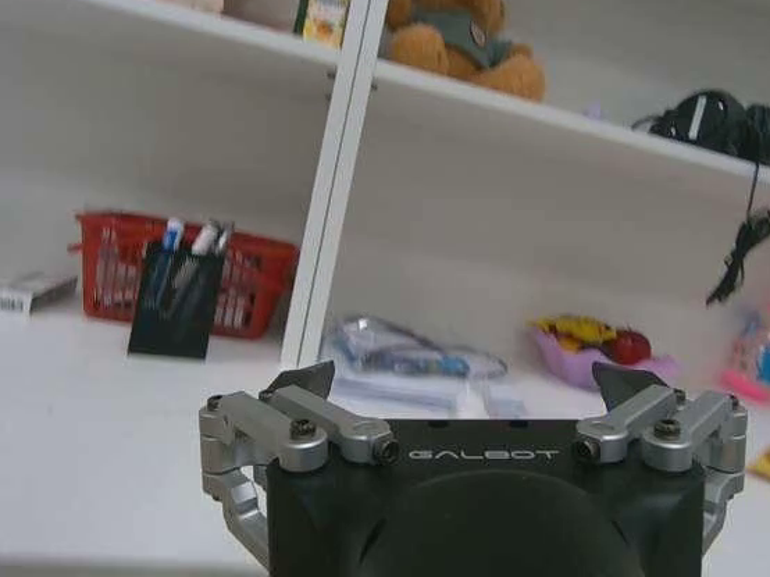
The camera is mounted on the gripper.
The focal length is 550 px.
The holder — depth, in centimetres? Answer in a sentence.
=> I'd say 53.0 centimeters.
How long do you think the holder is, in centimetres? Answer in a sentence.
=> It's 10.4 centimeters long.
